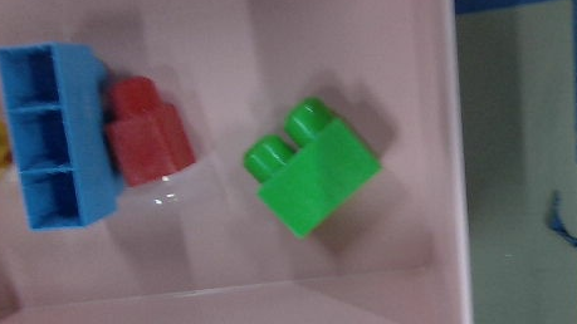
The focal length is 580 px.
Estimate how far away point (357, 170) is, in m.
0.323
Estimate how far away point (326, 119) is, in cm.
32.6
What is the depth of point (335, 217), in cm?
36.5
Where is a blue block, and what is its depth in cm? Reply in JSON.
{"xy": [53, 81], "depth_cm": 31.5}
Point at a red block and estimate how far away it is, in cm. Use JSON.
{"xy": [147, 140], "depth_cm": 32.2}
